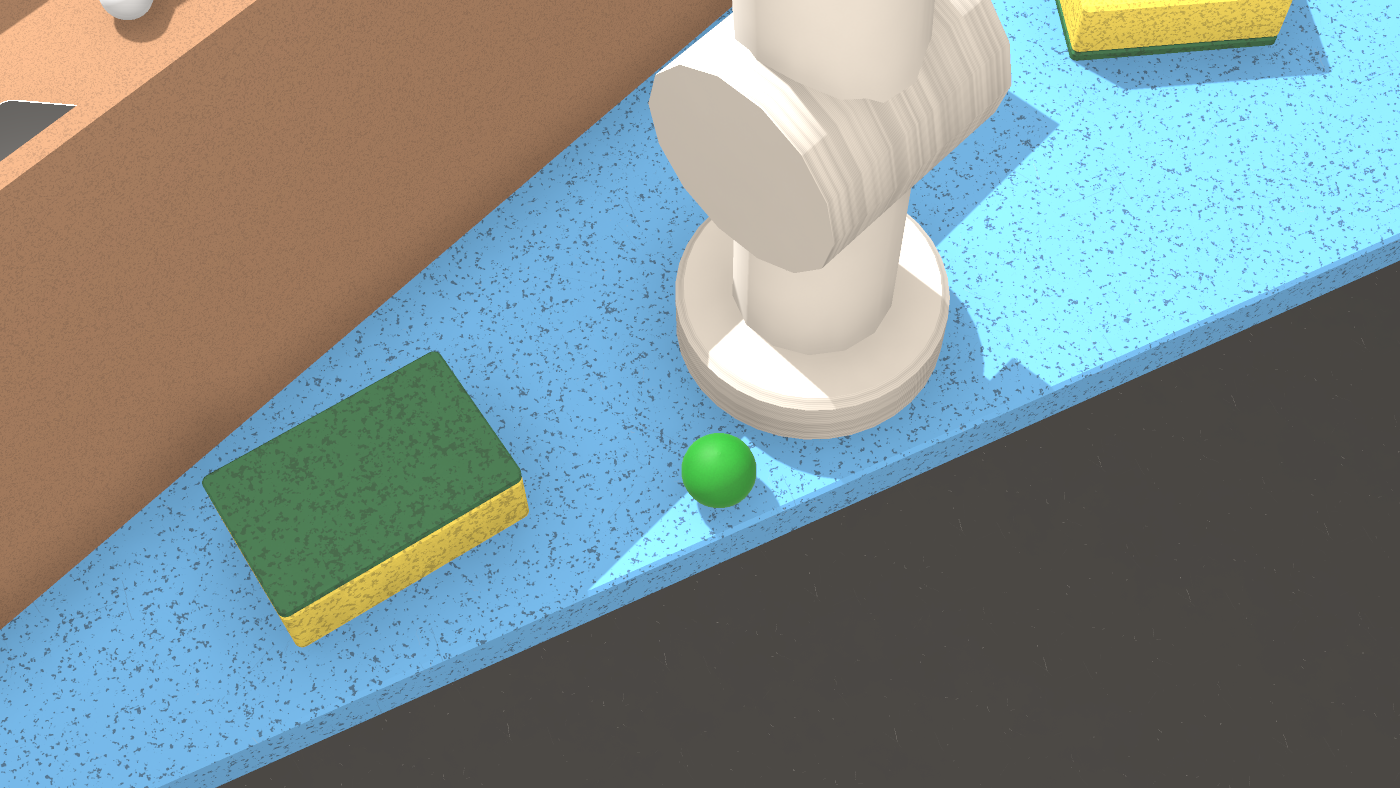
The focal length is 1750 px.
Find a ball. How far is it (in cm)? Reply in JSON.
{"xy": [719, 470], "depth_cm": 74.8}
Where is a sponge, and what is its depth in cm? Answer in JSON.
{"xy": [368, 497], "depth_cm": 73.2}
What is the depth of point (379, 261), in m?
0.802
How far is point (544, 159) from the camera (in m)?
0.862
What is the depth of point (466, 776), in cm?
166.2
